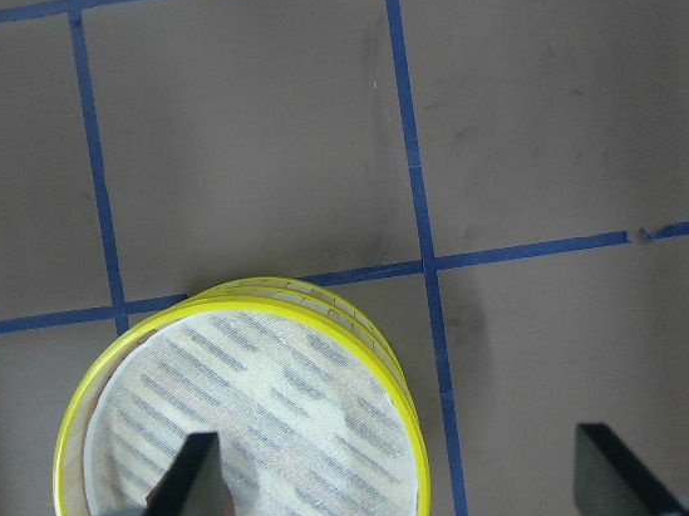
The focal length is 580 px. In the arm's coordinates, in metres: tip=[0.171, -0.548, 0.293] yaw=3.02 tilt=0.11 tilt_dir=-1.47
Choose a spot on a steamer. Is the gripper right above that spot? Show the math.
Steamer: at (241, 417)
Going straight down, the gripper lands at: (377, 306)
Offset right in the image ≈ -0.089 m
Offset up in the image ≈ -0.059 m
Image right, in the arm's axes = (cos(yaw), sin(yaw)) = (cos(3.02), sin(3.02)) = (-0.993, 0.121)
Image up, in the arm's axes = (-sin(yaw), cos(yaw)) = (-0.121, -0.993)
Move = offset right · image right + offset up · image up = -0.089 · (-0.993, 0.121) + (-0.059) · (-0.121, -0.993) = (0.096, 0.048) m
New position = tip + move = (0.171, -0.548) + (0.096, 0.048) = (0.267, -0.500) m
Length of the move = √(0.096² + 0.048²) = 0.107 m
Lined up (within 0.02 m)? 0.107 ≥ 0.02, so no
